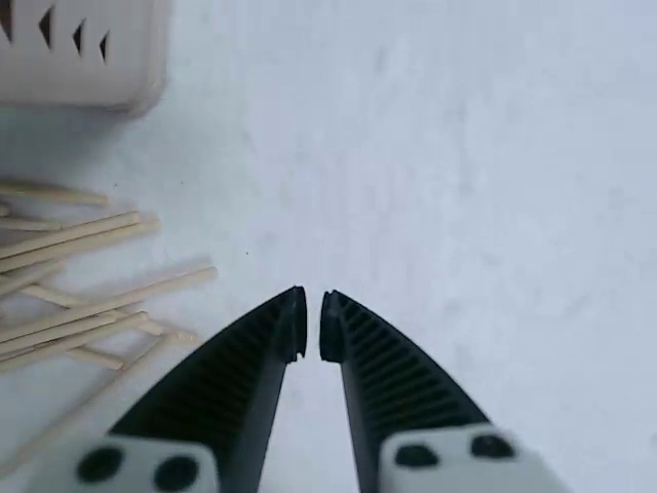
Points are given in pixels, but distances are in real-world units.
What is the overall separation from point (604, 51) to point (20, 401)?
0.32m

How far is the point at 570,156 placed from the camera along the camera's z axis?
0.663ft

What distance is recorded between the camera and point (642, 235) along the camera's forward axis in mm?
210

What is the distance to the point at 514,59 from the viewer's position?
0.19 metres

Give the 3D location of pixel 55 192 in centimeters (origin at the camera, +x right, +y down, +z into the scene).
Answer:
(-12.9, -2.5, 21.2)

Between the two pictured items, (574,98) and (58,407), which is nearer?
(574,98)

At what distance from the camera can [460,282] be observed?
21.8 cm

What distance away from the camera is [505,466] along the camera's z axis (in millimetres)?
73

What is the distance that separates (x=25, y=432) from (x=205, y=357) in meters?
0.21

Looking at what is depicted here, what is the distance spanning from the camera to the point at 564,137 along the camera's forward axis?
200mm

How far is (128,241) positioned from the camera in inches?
8.56

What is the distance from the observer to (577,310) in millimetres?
223

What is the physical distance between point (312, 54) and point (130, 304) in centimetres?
14.4

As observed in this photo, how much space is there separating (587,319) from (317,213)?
0.458 feet

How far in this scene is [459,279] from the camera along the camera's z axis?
0.22m

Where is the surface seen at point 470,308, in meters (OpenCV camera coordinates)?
(0.063, 0.030, 0.222)

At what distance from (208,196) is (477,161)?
0.398ft

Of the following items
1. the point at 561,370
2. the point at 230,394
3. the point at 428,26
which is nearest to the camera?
the point at 230,394

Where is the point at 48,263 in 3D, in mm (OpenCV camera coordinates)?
(-138, 8, 221)

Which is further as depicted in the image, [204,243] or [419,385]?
[204,243]

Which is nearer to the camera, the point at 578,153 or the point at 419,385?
the point at 419,385

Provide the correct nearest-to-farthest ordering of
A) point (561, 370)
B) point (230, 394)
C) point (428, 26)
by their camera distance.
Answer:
point (230, 394) < point (428, 26) < point (561, 370)

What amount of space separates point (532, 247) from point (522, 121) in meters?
0.06
